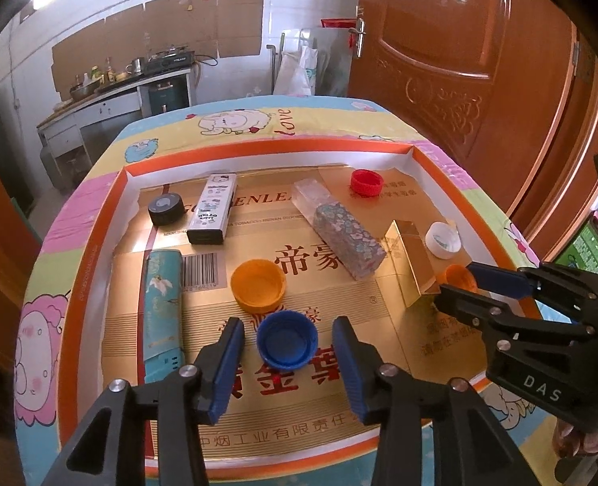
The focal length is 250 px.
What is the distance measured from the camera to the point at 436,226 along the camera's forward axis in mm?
176

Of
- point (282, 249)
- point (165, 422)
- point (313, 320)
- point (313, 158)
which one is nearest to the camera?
point (165, 422)

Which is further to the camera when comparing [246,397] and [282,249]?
[282,249]

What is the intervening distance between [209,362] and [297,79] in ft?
4.803

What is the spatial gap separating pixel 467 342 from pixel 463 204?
0.122 metres

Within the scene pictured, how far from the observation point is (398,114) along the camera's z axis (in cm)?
70.7

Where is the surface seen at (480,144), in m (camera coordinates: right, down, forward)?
(0.447, -0.251, 0.450)

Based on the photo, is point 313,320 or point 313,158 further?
point 313,158

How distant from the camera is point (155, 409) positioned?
57mm

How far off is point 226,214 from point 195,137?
0.633 feet

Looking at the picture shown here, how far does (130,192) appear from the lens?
187mm

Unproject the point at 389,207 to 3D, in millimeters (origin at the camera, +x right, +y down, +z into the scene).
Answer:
(79, -31, 205)

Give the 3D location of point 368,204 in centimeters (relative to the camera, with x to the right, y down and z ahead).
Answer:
(6.0, -3.3, 20.5)

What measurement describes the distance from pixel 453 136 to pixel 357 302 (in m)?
0.632

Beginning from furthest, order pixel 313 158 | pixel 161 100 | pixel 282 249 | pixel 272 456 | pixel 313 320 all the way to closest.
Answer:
pixel 161 100 > pixel 313 158 > pixel 282 249 > pixel 313 320 > pixel 272 456

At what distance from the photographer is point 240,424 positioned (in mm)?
93

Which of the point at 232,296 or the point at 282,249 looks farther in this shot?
the point at 282,249

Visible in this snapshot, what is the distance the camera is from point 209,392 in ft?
0.213

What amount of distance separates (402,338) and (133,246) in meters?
0.195

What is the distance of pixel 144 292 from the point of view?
0.132 m

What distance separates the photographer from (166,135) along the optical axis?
0.300m

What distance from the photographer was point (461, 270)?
0.500 ft

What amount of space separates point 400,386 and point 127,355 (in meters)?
0.139
